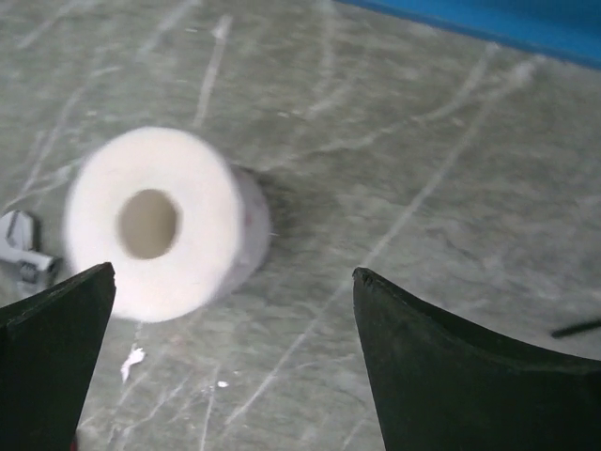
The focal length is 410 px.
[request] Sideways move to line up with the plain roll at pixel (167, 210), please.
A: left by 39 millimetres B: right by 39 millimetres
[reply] A
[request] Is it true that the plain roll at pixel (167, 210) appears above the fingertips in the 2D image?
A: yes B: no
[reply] A
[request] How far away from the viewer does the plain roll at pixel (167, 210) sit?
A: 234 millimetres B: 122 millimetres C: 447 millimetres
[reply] A
